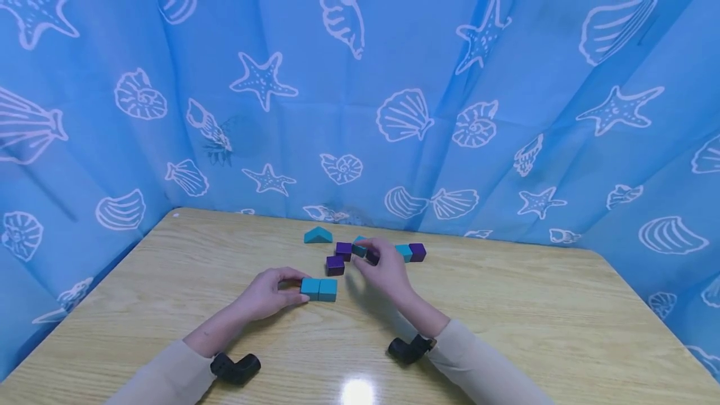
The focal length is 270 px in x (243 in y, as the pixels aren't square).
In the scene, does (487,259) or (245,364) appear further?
(487,259)

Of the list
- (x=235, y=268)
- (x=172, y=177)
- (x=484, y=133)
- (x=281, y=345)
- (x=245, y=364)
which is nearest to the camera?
(x=245, y=364)

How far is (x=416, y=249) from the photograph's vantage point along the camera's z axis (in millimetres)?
537

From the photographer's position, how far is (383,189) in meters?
0.54

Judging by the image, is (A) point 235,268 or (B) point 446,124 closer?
(B) point 446,124

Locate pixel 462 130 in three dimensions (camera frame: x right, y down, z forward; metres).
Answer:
(0.183, -0.134, 0.456)

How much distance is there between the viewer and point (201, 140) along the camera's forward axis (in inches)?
19.61

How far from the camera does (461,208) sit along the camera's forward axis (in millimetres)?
554

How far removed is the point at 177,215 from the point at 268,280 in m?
0.36

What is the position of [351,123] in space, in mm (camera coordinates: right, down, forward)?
(-6, -147, 455)

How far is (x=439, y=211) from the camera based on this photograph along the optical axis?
567 millimetres

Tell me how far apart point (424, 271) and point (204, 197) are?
51.1 cm

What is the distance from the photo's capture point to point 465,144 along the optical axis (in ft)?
1.53

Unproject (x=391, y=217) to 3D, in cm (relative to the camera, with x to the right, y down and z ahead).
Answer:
(8.0, 4.1, 59.2)

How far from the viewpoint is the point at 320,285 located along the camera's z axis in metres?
0.45

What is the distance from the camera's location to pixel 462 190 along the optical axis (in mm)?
522

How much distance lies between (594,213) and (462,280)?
324mm

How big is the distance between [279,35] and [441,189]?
0.40 metres

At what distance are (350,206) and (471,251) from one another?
286 mm

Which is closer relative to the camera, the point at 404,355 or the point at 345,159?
the point at 404,355

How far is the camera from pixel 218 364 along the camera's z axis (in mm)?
328

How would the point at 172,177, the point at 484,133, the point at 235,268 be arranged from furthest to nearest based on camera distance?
1. the point at 172,177
2. the point at 235,268
3. the point at 484,133

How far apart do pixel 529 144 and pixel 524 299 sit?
1.031ft
